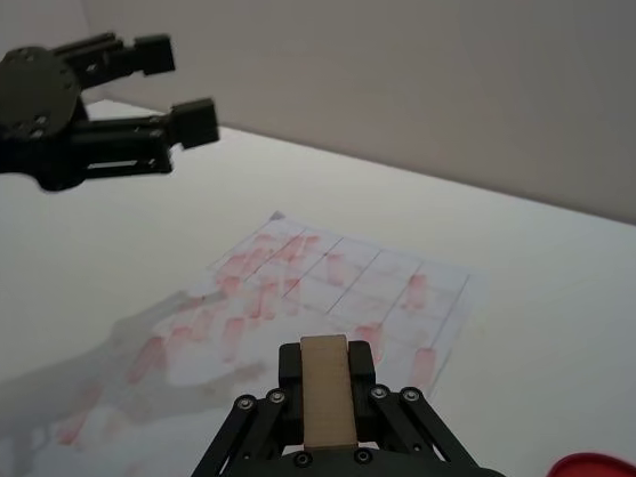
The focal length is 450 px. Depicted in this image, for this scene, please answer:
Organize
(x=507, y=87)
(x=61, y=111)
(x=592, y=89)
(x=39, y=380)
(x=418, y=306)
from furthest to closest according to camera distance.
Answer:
(x=507, y=87)
(x=592, y=89)
(x=418, y=306)
(x=39, y=380)
(x=61, y=111)

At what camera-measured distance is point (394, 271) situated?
371mm

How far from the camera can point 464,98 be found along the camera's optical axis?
1.458 feet

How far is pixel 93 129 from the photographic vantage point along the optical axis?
0.189 meters

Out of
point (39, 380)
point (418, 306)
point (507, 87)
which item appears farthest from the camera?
point (507, 87)

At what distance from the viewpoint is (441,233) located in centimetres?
41.2

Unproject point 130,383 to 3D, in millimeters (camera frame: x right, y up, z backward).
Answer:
(-115, -89, -272)

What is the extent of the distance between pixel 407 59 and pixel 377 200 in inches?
5.75

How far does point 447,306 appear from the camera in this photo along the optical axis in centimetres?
33.5

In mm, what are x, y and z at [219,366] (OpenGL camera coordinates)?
(-62, -82, -284)

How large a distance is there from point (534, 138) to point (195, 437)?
384 millimetres

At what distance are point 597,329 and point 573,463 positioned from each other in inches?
4.56

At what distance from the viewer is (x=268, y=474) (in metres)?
0.104

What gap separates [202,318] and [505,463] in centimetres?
21.0

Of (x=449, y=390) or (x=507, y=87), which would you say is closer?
(x=449, y=390)

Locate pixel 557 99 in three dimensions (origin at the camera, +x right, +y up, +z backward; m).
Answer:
(0.212, 0.123, -0.398)

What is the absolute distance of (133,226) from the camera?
0.432m

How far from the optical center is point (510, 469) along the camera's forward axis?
0.233 metres

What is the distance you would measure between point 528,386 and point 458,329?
5.7 centimetres

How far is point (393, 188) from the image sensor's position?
483 mm

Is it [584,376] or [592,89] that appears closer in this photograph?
[584,376]

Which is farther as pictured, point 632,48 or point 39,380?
point 632,48

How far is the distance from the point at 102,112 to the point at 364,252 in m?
0.560
